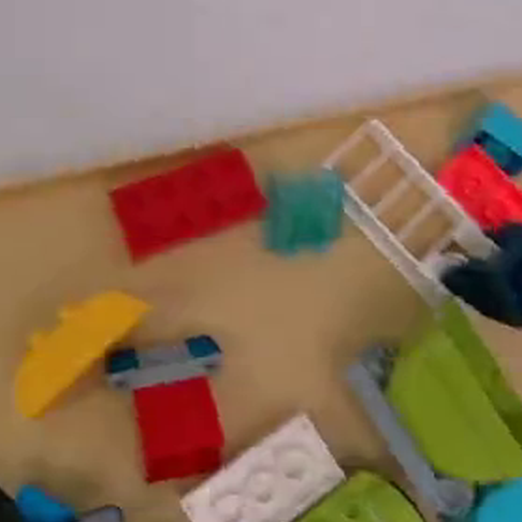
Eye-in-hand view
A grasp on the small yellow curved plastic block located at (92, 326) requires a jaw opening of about 1.9 centimetres.
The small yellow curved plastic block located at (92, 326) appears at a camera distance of 29.2 centimetres.
